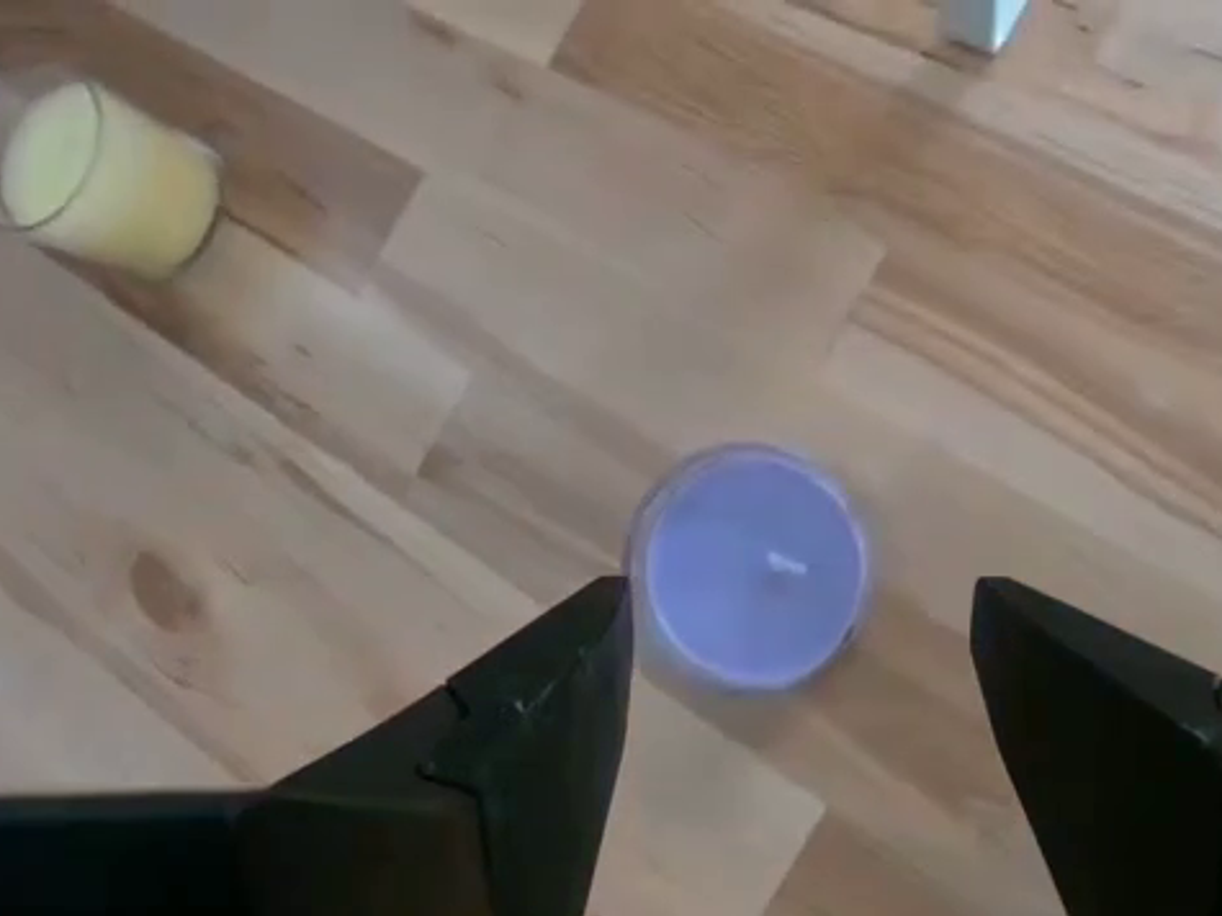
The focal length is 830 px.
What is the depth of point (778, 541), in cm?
17.6
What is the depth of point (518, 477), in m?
0.23
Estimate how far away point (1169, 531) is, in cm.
19.1
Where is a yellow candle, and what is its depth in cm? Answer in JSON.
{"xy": [109, 178], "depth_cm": 23.5}
